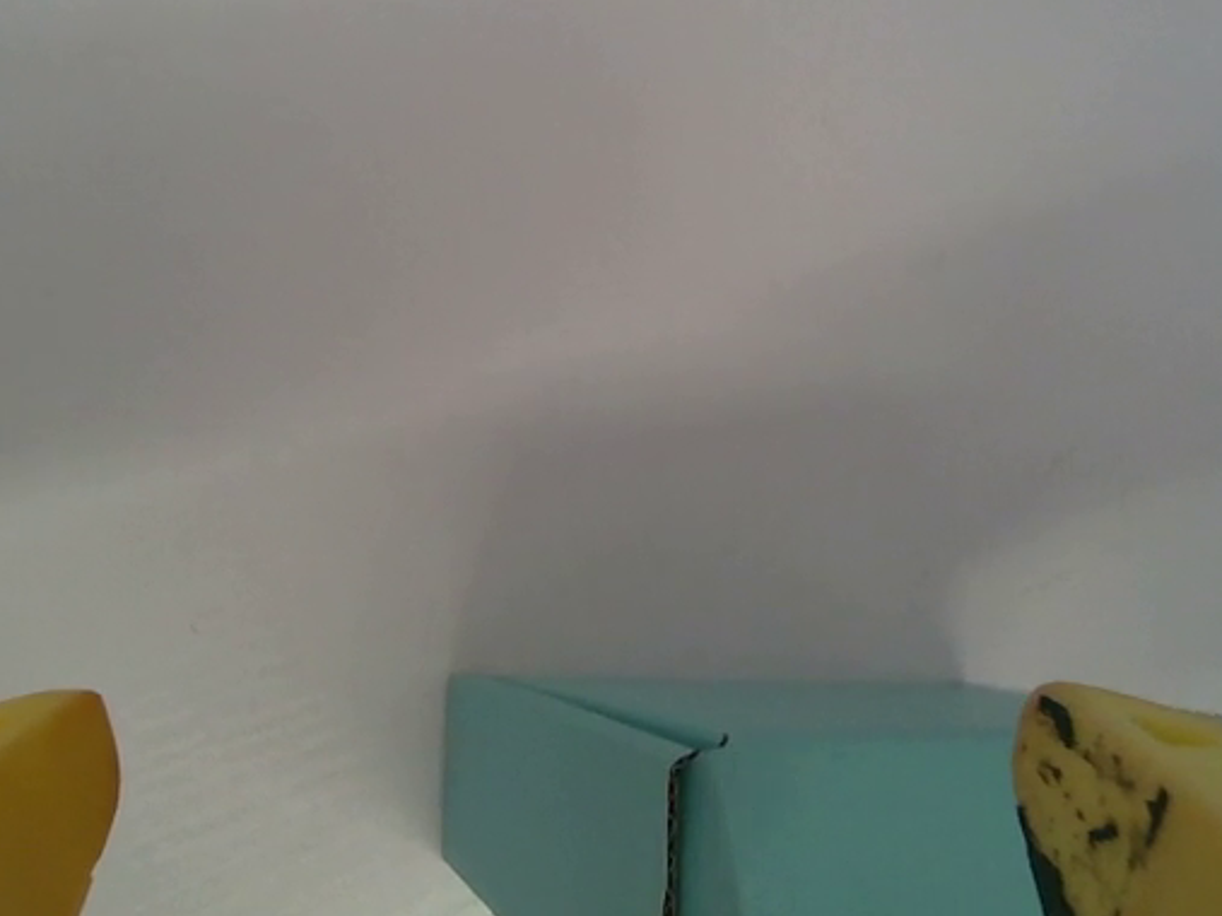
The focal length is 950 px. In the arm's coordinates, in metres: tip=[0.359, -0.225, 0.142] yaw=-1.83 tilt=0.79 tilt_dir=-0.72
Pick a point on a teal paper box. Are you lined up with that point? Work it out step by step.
Teal paper box: pixel (637, 820)
Spot straight below the gripper: (334, 664)
Offset right in the image ≈ 0.026 m
Offset up in the image ≈ -0.017 m
Image right, in the arm's axes = (cos(yaw), sin(yaw)) = (cos(-1.83), sin(-1.83)) = (-0.256, -0.967)
Image up, in the arm's axes = (-sin(yaw), cos(yaw)) = (0.967, -0.256)
Move = offset right * image right + offset up * image up = 0.026 * (-0.256, -0.967) + (-0.017) * (0.967, -0.256) = (-0.023, -0.021) m
Target = tip + move = (0.359, -0.225) + (-0.023, -0.021) = (0.336, -0.246) m
Distance to move = sqrt((-0.023)^2 + (-0.021)^2) = 0.031 m
Lined up (within 0.02 m)? 0.031 >= 0.02, so no
